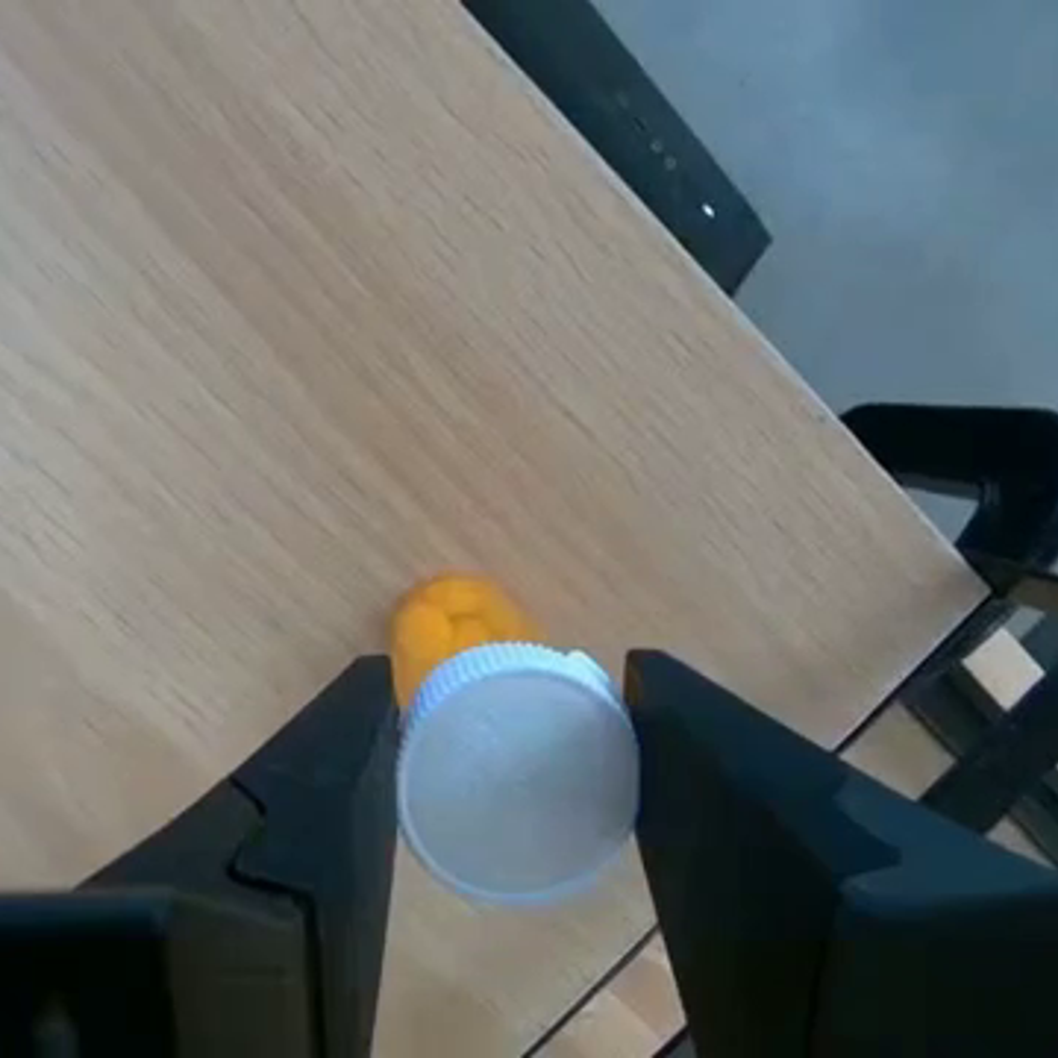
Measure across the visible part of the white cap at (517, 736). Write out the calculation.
True size ≈ 2.6 cm
Opposite edges: (517, 645), (517, 900)
Apparent size = 900 − 645 = 255 px
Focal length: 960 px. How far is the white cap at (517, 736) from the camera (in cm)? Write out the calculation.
Distance = focal length × true size / apparent size = 960 × 2.6 / 255 = 9.8 cm
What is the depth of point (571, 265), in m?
0.153
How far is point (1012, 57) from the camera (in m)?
1.142
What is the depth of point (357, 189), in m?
0.149
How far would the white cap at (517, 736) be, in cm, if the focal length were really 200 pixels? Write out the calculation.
Distance = focal length × true size / apparent size = 200 × 2.6 / 255 = 2.0 cm
